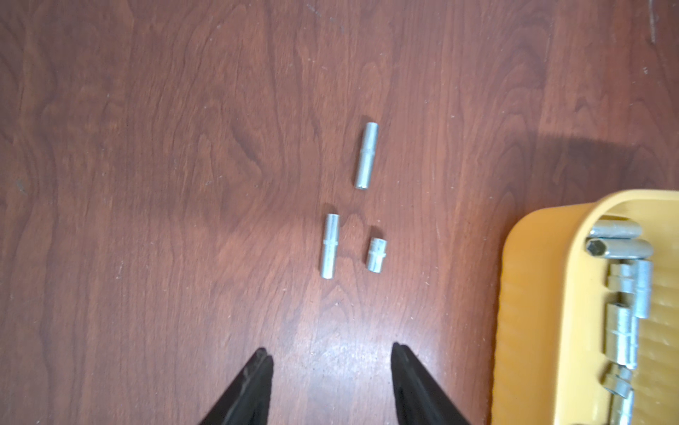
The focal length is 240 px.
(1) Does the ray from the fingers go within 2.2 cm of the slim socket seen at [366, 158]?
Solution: no
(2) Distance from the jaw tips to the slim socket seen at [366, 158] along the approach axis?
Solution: 12.1 cm
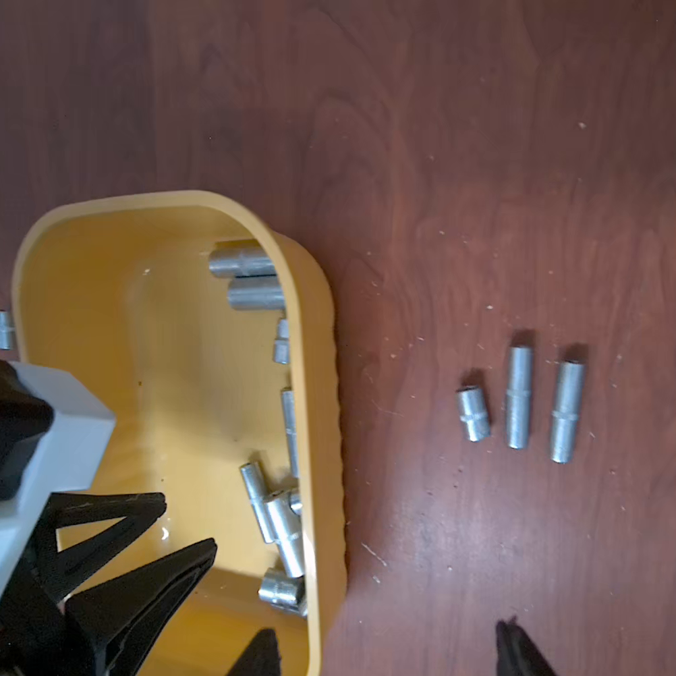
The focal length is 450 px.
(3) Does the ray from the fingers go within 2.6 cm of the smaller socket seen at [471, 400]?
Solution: no
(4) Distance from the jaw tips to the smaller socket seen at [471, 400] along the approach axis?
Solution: 13.7 cm
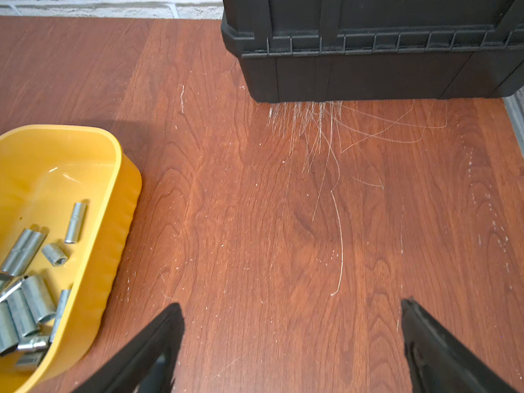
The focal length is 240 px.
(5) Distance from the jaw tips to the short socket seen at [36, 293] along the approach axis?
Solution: 11.2 cm
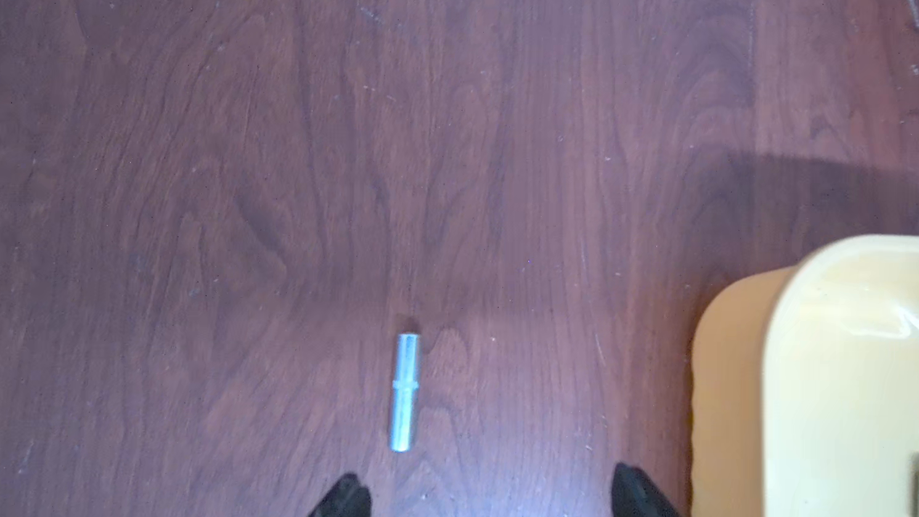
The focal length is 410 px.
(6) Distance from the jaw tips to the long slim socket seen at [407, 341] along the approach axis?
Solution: 8.3 cm
